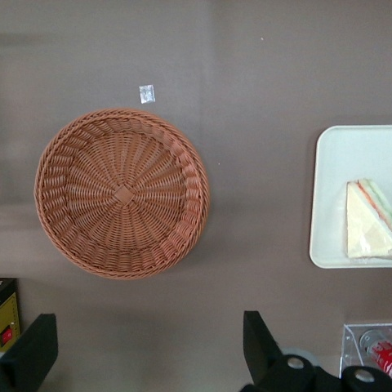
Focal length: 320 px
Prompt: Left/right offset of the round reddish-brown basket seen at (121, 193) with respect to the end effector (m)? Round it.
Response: 0.08 meters to the left.

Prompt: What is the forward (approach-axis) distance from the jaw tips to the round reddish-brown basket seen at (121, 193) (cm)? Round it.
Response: 42 centimeters.

